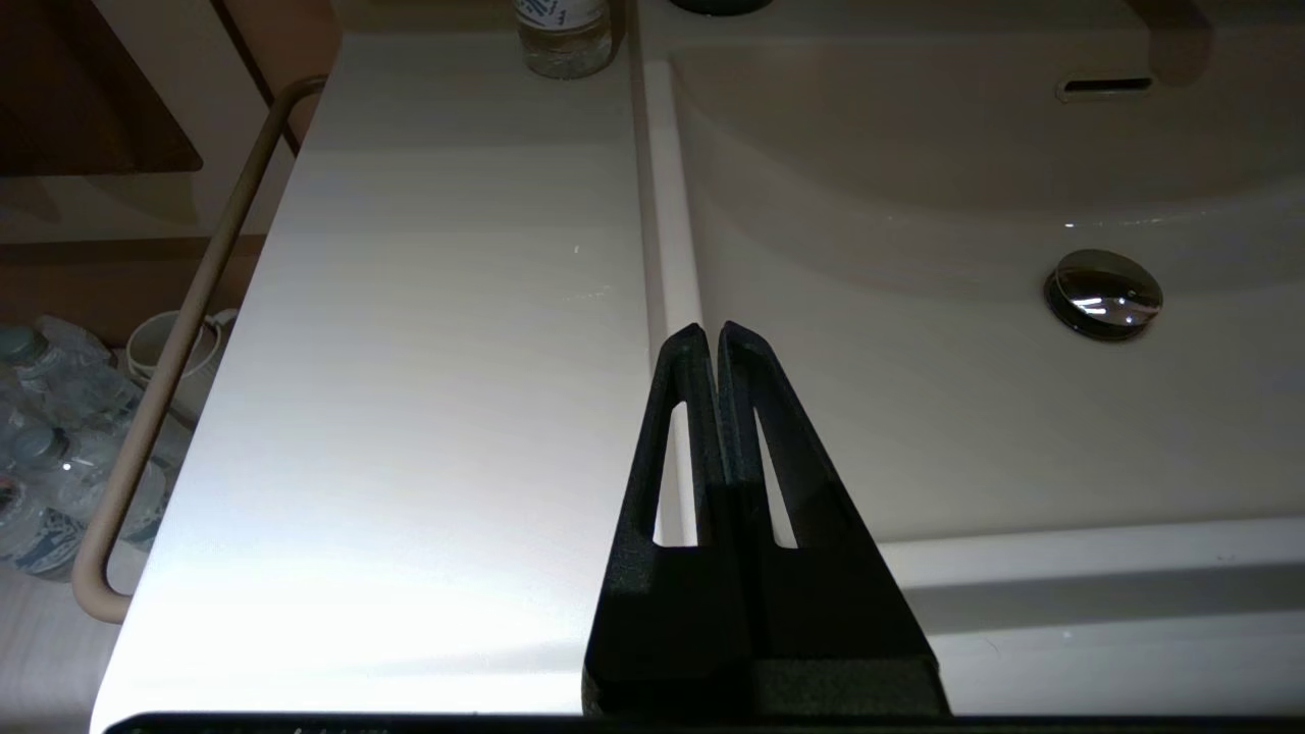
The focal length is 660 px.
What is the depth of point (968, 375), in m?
0.411
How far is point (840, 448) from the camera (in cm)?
36.9
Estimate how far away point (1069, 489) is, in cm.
36.5
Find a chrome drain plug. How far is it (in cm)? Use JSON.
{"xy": [1103, 294], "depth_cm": 44.3}
